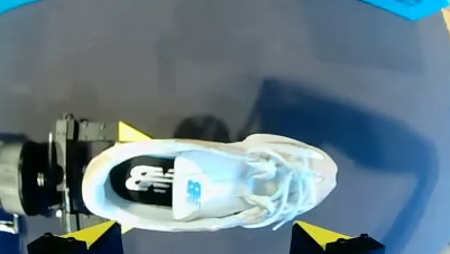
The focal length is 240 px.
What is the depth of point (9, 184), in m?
0.14
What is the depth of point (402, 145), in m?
0.35
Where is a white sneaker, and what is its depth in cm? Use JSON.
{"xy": [232, 174], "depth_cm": 20.9}
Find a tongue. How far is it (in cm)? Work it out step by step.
Location: (210, 182)
Edge pixels: (173, 186), (246, 183)
Span in pixels = √((246 − 173)² + (186 − 183)²) = 73 px
True span ≈ 6.6 cm
Depth = focal length × true span ÷ span in pixels = 240 × 6.6 ÷ 73 = 21.7 cm
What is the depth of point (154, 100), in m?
0.29
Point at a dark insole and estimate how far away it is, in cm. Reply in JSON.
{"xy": [140, 180], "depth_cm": 24.7}
